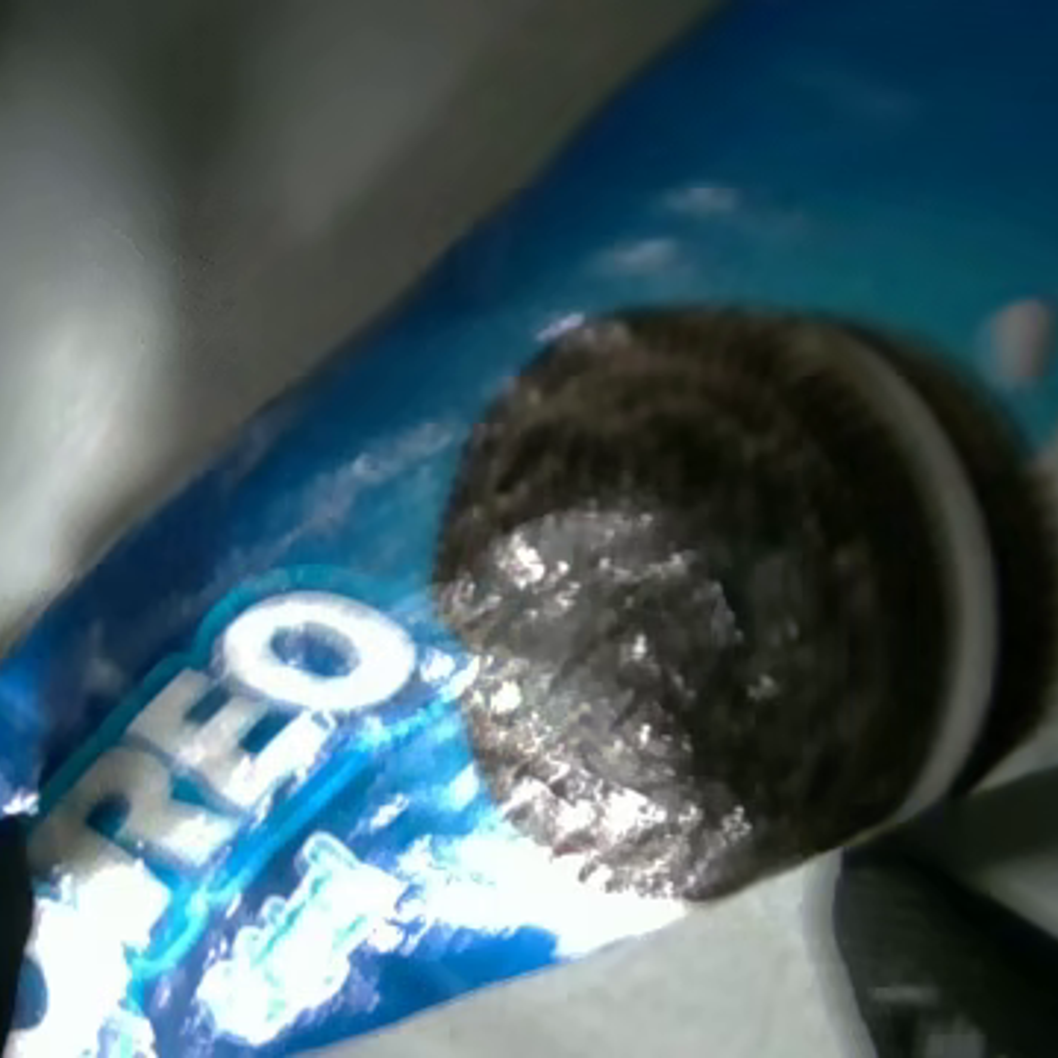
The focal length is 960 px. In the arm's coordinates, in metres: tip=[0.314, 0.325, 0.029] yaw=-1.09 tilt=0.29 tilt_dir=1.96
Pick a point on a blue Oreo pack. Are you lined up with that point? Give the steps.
Blue Oreo pack: pixel (809, 498)
Spot straight below the gripper: (425, 868)
Offset right in the picture ≈ 0.027 m
Offset up in the picture ≈ 0.050 m
Picture right, in the arm's axes = (cos(yaw), sin(yaw)) = (cos(-1.09), sin(-1.09)) = (0.462, -0.887)
Picture up, in the arm's axes = (-sin(yaw), cos(yaw)) = (0.887, 0.462)
Move = offset right × picture right + offset up × picture up = 0.027 × (0.462, -0.887) + 0.050 × (0.887, 0.462) = (0.057, -0.001) m
Goal = tip + move = (0.314, 0.325) + (0.057, -0.001) = (0.371, 0.324) m
Distance to move = √(0.057² + (-0.001)²) = 0.057 m
Lined up (within 0.02 m)? 0.057 ≥ 0.02, so no
